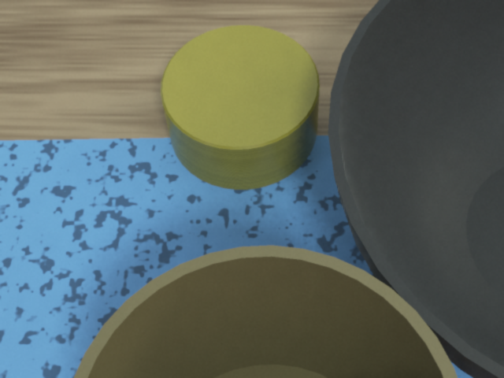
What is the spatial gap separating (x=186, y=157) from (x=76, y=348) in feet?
0.257

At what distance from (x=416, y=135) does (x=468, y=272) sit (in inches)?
2.01

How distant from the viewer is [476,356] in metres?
0.184

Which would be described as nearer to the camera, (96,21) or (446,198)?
(446,198)

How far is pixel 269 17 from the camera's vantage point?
33.7cm

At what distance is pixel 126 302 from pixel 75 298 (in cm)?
9.7

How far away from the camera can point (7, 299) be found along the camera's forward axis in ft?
0.888

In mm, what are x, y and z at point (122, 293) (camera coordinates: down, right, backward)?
(36, -45, -270)

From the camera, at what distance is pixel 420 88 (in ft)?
0.903

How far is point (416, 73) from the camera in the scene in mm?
272

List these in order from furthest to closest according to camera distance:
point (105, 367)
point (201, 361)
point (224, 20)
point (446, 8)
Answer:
point (224, 20)
point (446, 8)
point (201, 361)
point (105, 367)

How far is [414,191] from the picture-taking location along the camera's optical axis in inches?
10.67

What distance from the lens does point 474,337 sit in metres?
0.240

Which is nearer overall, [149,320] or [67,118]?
[149,320]

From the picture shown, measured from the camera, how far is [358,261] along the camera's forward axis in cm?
27.3

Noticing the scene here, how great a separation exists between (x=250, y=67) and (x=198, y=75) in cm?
1.9

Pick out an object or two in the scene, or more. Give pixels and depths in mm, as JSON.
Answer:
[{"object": "cylinder", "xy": [241, 106], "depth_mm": 275}]

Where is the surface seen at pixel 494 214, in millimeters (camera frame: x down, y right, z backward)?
(9, 86, -276)
